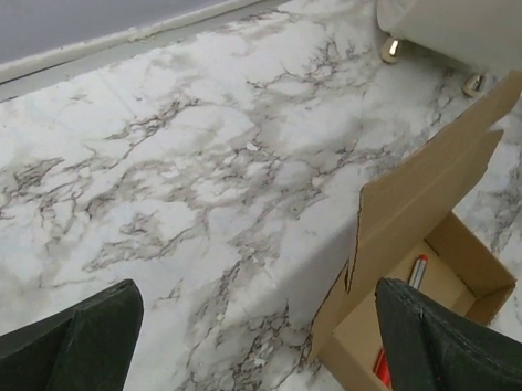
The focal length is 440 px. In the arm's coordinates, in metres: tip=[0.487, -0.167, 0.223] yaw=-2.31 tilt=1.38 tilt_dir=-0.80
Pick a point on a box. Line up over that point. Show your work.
Box: pixel (406, 219)
Going straight down, the gripper lands at: (186, 385)
Offset right in the image ≈ 0.124 m
Offset up in the image ≈ 0.095 m
Image right, in the arm's axes = (cos(yaw), sin(yaw)) = (cos(-2.31), sin(-2.31)) = (-0.674, -0.739)
Image up, in the arm's axes = (-sin(yaw), cos(yaw)) = (0.739, -0.674)
Move = offset right × image right + offset up × image up = 0.124 × (-0.674, -0.739) + 0.095 × (0.739, -0.674) = (-0.013, -0.156) m
Goal = tip + move = (0.487, -0.167) + (-0.013, -0.156) = (0.474, -0.323) m
Distance to move = √((-0.013)² + (-0.156)²) = 0.157 m
Already lined up (within 0.02 m)? 0.157 ≥ 0.02, so no
